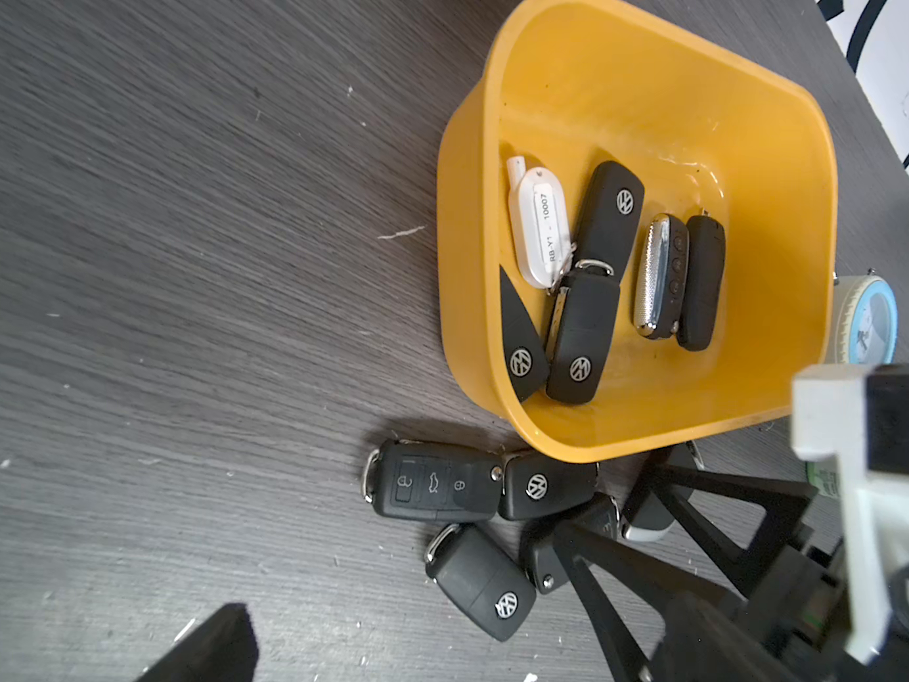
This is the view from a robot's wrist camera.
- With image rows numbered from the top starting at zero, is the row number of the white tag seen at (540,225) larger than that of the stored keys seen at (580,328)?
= no
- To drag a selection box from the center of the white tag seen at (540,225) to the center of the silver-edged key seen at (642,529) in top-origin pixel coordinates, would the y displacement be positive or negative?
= positive
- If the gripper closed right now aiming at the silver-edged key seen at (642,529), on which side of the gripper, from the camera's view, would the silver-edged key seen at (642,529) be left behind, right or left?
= right
